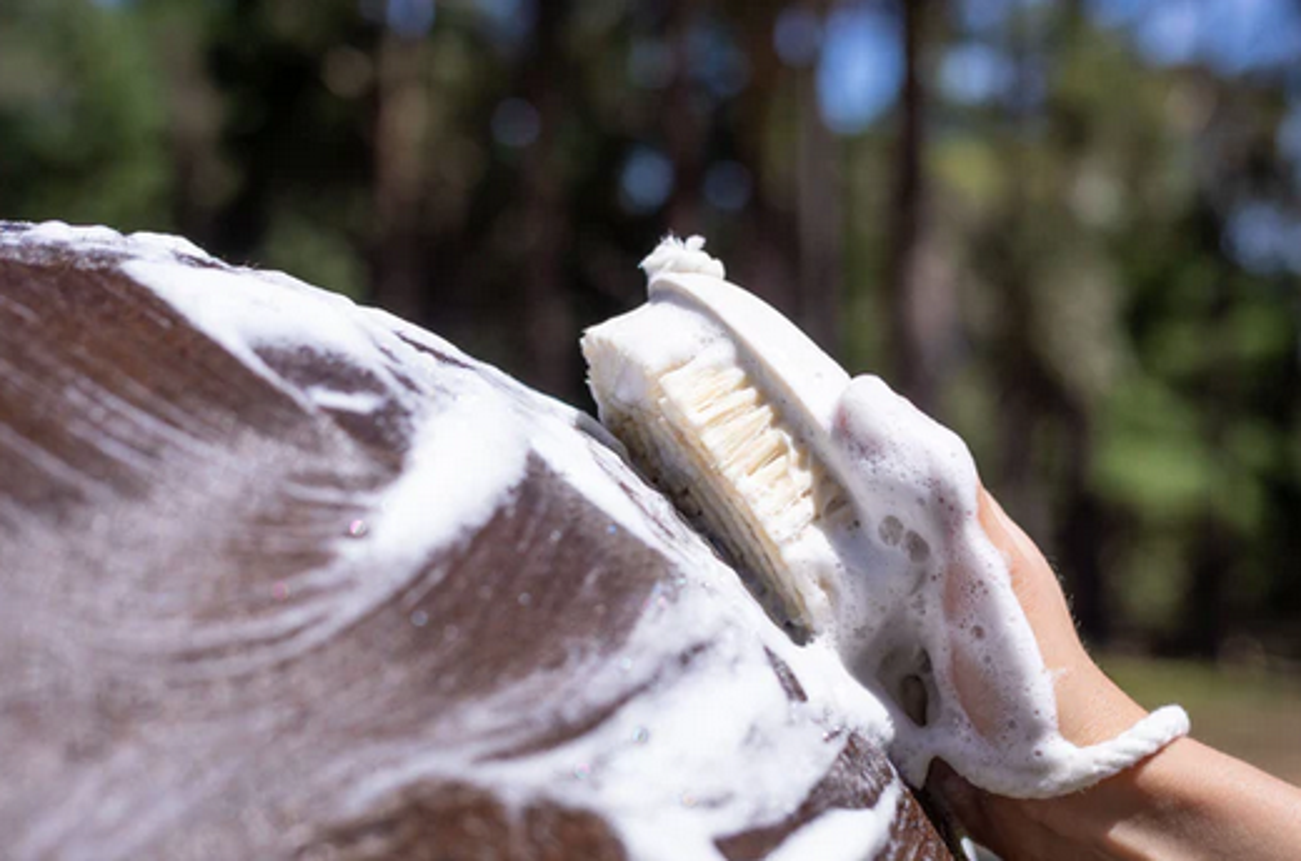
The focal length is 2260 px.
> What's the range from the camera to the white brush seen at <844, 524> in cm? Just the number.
58.6
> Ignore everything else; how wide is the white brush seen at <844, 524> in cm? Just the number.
6.4
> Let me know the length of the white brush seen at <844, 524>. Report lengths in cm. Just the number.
17.5
